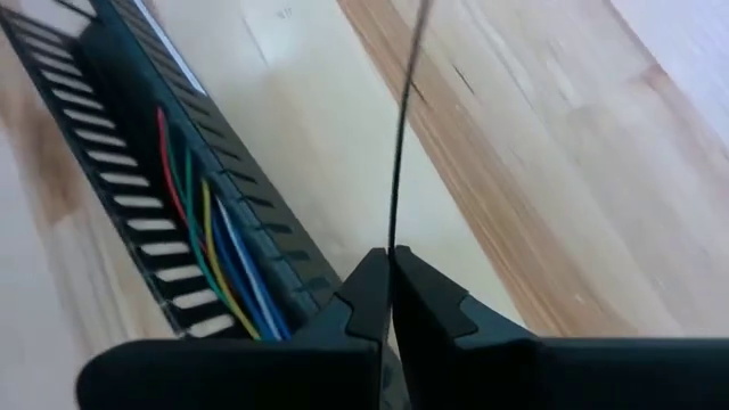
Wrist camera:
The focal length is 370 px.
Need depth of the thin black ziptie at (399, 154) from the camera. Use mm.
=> 162 millimeters
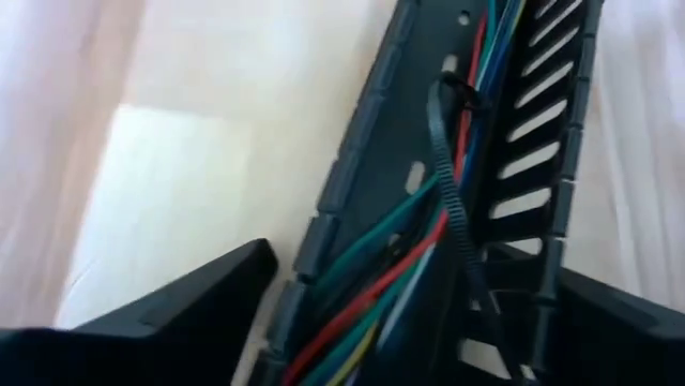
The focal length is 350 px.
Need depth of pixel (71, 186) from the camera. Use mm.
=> 101 millimeters
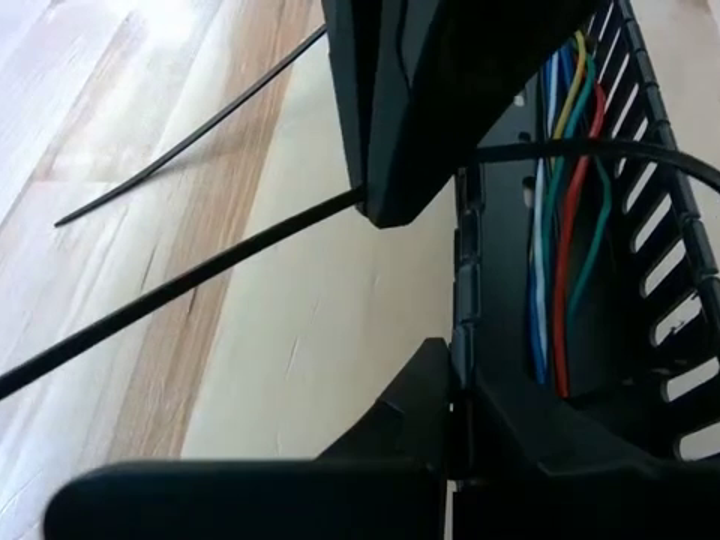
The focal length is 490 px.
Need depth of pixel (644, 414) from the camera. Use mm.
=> 124 millimeters
